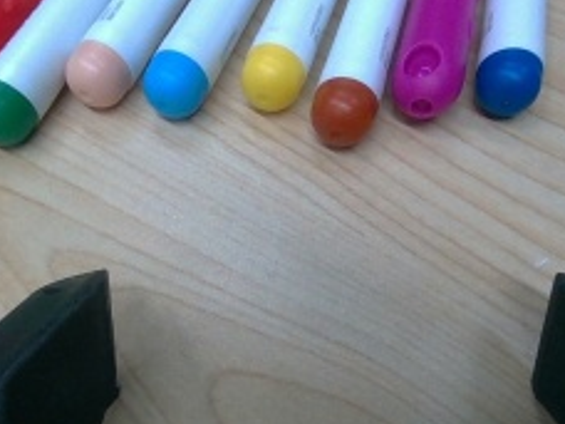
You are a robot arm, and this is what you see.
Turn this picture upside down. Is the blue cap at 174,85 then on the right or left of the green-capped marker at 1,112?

left

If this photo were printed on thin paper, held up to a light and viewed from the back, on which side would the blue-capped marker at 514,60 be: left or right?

left

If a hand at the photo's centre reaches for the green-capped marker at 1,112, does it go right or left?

left

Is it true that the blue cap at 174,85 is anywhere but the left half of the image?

no

